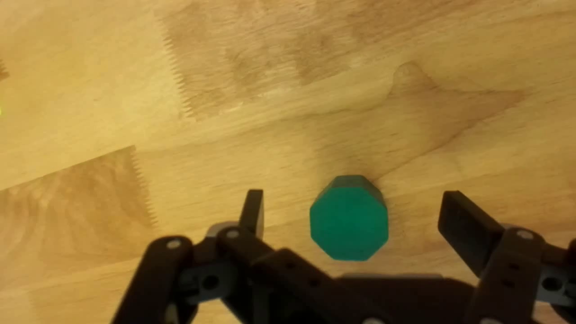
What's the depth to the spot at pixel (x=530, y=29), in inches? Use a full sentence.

The estimated depth of the spot at pixel (x=530, y=29) from the camera is 6.6 inches.

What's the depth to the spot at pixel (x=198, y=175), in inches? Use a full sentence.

The estimated depth of the spot at pixel (x=198, y=175) from the camera is 8.5 inches.

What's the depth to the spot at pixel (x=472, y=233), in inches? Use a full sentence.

The estimated depth of the spot at pixel (x=472, y=233) from the camera is 5.2 inches.

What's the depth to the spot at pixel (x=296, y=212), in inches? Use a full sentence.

The estimated depth of the spot at pixel (x=296, y=212) from the camera is 8.1 inches.

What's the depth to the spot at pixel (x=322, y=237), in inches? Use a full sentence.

The estimated depth of the spot at pixel (x=322, y=237) from the camera is 6.4 inches.

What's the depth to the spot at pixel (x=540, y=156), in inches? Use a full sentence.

The estimated depth of the spot at pixel (x=540, y=156) from the camera is 6.8 inches.

